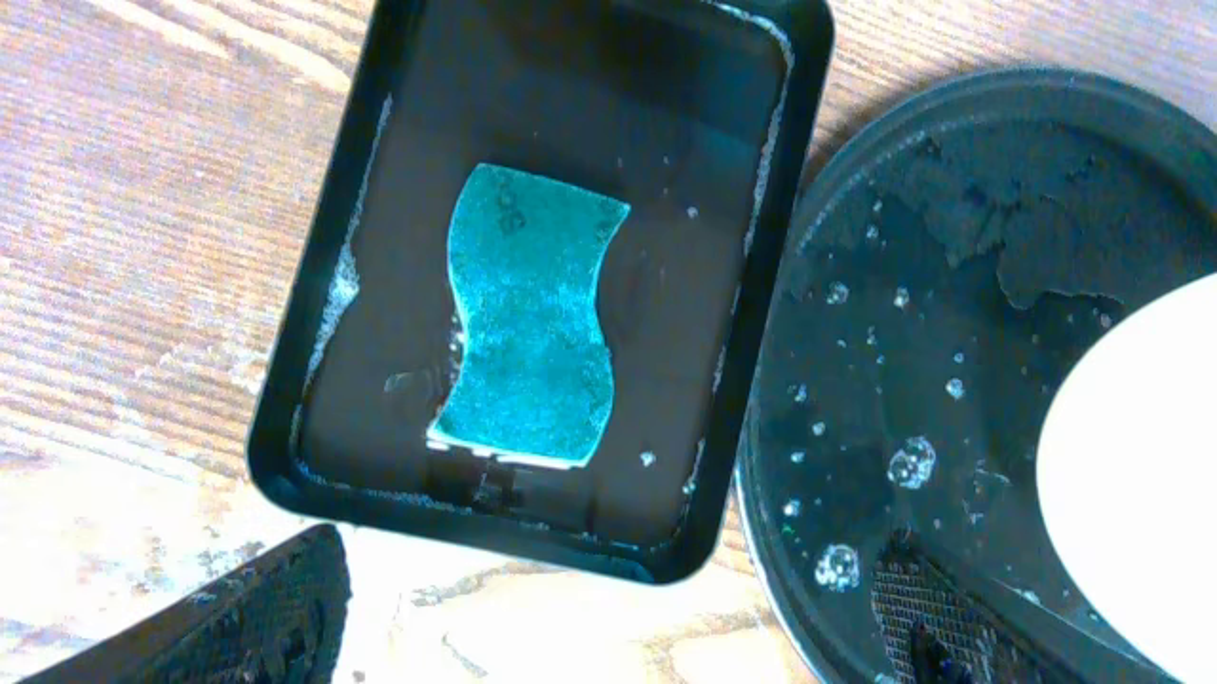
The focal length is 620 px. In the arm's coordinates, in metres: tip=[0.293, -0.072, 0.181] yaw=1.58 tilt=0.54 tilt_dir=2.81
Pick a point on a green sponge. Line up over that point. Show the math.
Green sponge: at (525, 411)
Going straight down, the gripper lands at: (529, 437)
Offset right in the image ≈ -0.002 m
Offset up in the image ≈ 0.012 m
Image right, in the arm's axes = (cos(yaw), sin(yaw)) = (cos(1.58), sin(1.58)) = (-0.009, 1.000)
Image up, in the arm's axes = (-sin(yaw), cos(yaw)) = (-1.000, -0.009)
Move = offset right × image right + offset up × image up = -0.002 × (-0.009, 1.000) + 0.012 × (-1.000, -0.009) = (-0.012, -0.002) m
New position = tip + move = (0.293, -0.072) + (-0.012, -0.002) = (0.281, -0.074) m
Length of the move = √((-0.012)² + (-0.002)²) = 0.012 m
Lined up to begin with (within 0.02 m)? 0.012 < 0.02, so yes
